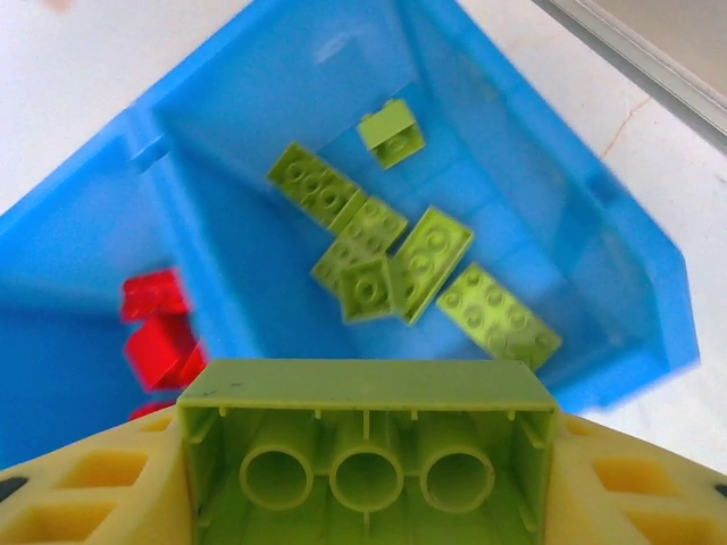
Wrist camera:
the depth move for the lime green lego at (311, 451) to reach the flipped green brick at (303, 176), relative to the camera, is farther
In image terms, the vertical direction the lime green lego at (311, 451) must move to reach the flipped green brick at (303, 176) is up.
